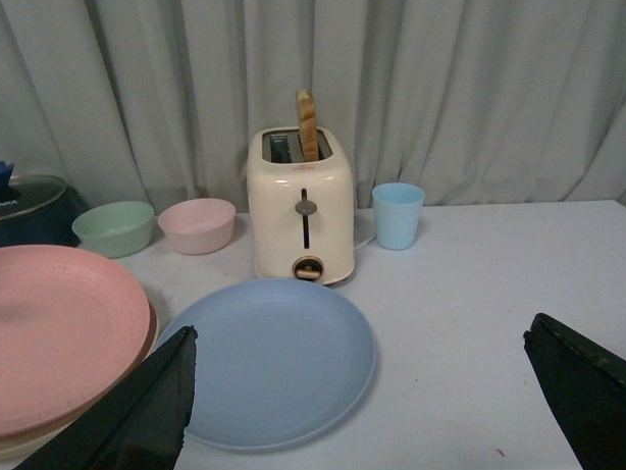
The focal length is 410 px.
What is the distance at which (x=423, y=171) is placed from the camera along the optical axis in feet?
2.281

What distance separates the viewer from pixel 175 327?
44.9 cm

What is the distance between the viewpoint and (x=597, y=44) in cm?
58.9

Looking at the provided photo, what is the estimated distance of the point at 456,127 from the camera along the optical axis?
2.134 ft

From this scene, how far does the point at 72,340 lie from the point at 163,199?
1.007 ft

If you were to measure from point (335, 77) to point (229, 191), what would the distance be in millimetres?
255

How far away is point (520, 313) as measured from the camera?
494mm

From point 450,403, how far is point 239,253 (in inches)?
14.48

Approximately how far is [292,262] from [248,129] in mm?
250

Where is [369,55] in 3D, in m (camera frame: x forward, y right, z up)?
(0.585, 0.082, 0.259)

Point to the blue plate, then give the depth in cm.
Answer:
[272, 360], 43.1 cm

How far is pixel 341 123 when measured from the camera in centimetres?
62.0

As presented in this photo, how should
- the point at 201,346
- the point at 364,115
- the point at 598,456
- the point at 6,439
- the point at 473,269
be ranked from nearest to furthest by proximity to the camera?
the point at 598,456, the point at 6,439, the point at 201,346, the point at 473,269, the point at 364,115

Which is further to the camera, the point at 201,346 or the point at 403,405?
the point at 201,346

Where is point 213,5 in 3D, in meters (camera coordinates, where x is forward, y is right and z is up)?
(0.530, -0.130, 0.301)

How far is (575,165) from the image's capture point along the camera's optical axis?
696 millimetres

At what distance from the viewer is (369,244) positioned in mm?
641

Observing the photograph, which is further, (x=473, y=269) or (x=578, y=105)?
(x=578, y=105)
